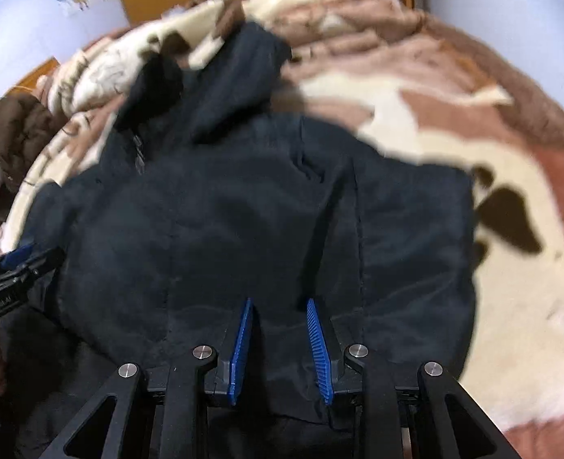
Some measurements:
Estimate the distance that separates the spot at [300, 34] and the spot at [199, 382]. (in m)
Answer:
Around 0.537 m.
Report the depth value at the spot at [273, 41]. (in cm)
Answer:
Around 20.1 cm.
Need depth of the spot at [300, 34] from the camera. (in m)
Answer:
Around 0.380 m.
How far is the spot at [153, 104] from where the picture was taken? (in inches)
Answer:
Around 8.9 in.
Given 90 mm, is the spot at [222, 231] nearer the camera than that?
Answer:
No.
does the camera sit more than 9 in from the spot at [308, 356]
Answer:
No.
